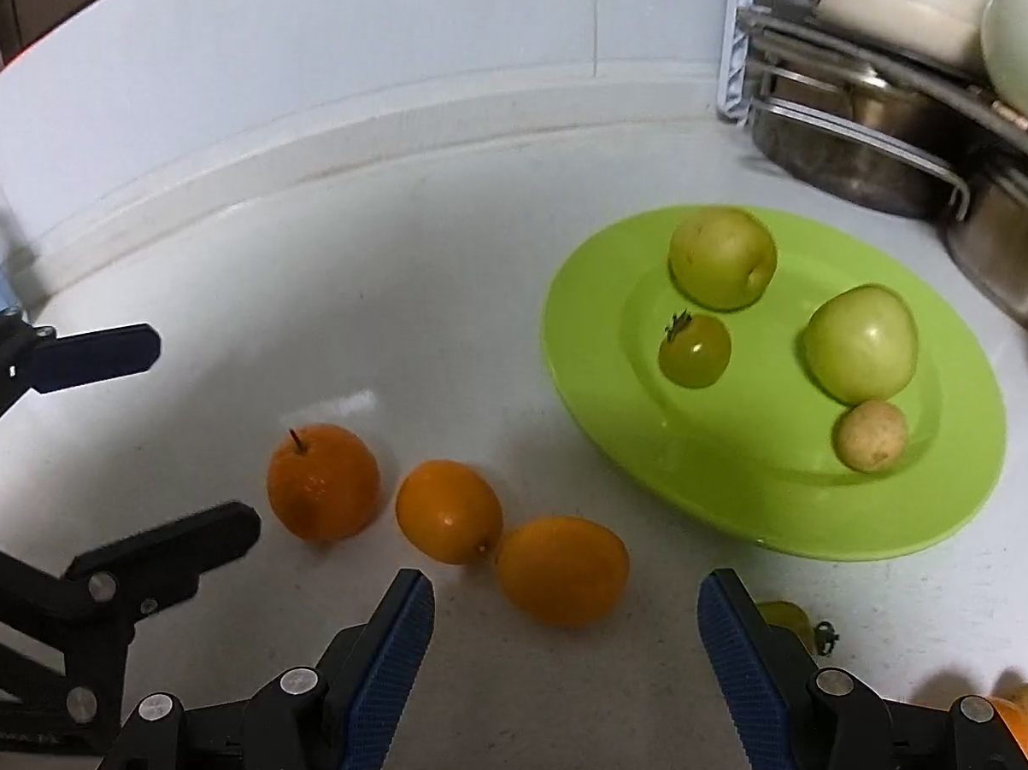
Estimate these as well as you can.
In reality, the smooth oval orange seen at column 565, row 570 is 3.6 centimeters wide.
